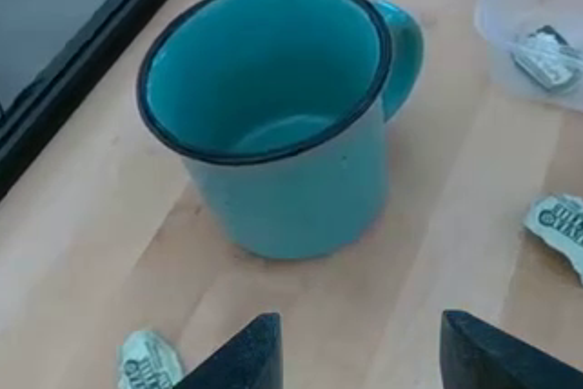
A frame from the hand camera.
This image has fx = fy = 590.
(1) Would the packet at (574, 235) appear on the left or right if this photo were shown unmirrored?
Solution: Right
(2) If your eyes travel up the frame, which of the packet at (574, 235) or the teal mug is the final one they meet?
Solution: The teal mug
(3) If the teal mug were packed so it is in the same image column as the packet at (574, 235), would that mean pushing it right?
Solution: Yes
